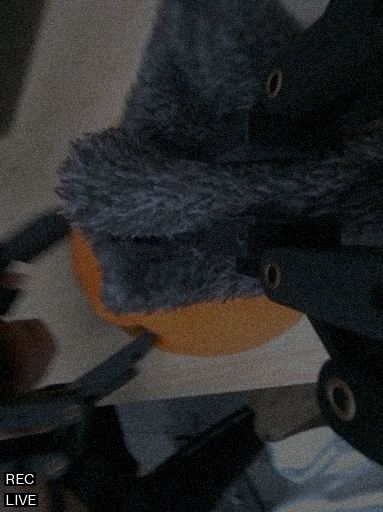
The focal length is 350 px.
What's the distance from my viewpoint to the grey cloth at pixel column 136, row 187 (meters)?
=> 0.081 metres
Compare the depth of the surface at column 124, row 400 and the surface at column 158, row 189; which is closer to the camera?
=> The surface at column 158, row 189
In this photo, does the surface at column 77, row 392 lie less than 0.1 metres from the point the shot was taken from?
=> Nope
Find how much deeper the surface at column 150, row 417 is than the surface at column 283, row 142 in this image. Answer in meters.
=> 1.451 metres
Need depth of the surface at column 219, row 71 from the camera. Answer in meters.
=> 0.083 metres
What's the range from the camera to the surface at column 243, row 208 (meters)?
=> 0.079 metres
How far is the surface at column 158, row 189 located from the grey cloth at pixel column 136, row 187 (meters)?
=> 0.005 metres
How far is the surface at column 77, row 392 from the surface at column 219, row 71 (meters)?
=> 0.133 metres
